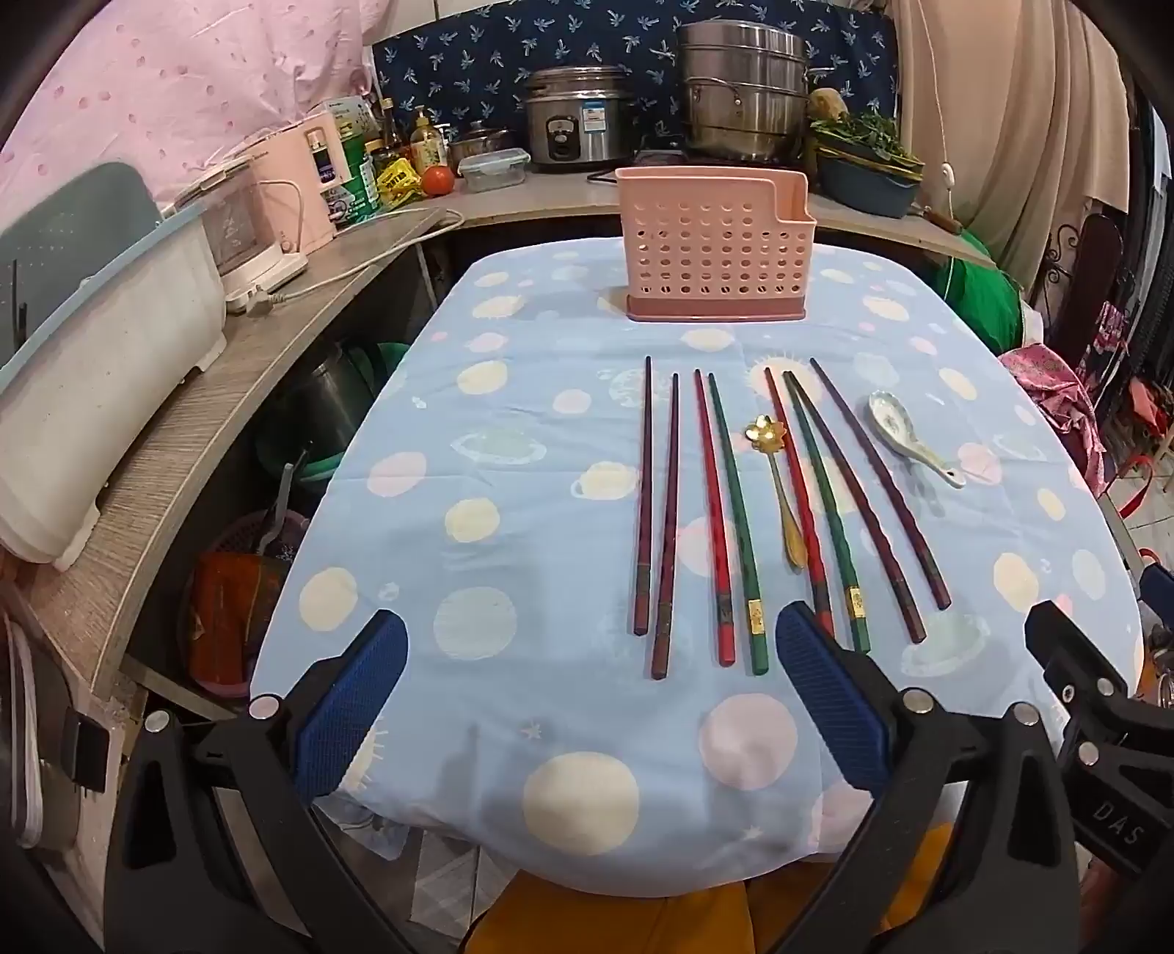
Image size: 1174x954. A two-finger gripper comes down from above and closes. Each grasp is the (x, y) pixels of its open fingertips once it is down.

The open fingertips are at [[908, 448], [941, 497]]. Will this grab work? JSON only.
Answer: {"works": false, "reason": "too_narrow"}

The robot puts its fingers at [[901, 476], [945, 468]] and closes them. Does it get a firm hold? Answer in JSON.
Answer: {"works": true}

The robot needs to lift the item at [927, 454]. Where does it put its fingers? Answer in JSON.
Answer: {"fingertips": [[900, 472], [937, 448]]}

